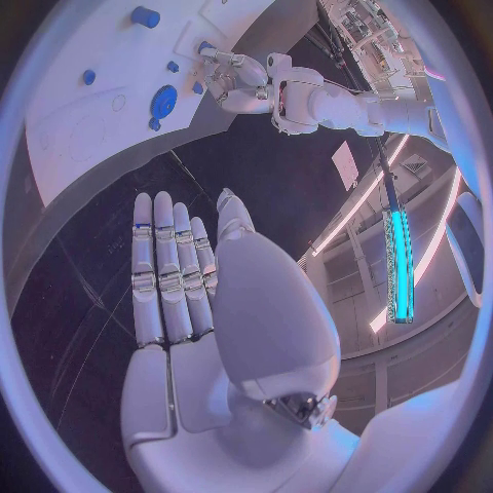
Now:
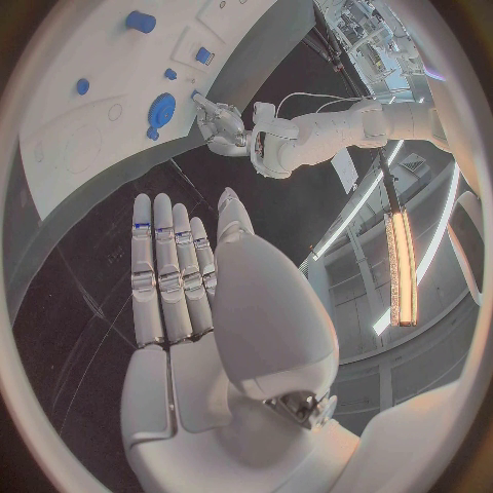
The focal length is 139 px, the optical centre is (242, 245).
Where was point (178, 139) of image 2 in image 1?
[179, 130]
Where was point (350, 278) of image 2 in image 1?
[349, 276]
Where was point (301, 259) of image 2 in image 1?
[300, 253]
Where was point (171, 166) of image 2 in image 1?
[171, 158]
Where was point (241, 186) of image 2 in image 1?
[242, 179]
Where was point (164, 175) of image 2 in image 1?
[165, 166]
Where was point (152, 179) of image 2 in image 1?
[153, 170]
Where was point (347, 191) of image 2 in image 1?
[347, 188]
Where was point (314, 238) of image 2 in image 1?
[313, 234]
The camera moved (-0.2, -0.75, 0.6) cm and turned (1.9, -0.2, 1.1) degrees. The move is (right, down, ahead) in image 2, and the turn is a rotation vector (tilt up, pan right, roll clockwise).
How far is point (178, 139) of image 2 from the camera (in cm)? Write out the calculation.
Same point in image 1: (179, 130)
Lens distortion: too large to triangulate
Estimated depth ≈ 32.0 cm
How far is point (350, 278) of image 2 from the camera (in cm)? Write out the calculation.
Same point in image 1: (349, 276)
Lens distortion: too large to triangulate
Estimated depth ≈ 235.4 cm
